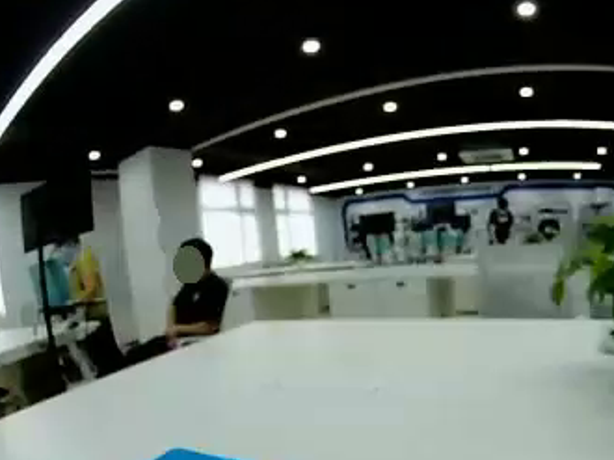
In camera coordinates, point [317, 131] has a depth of 5.16 m.
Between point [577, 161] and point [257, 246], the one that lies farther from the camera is point [257, 246].
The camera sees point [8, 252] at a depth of 3.43 m.
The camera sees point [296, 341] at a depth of 1.01 m.
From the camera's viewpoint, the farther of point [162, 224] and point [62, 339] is point [162, 224].
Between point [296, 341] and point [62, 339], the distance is 1.64 m.
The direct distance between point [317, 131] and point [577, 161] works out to 3.53 m.
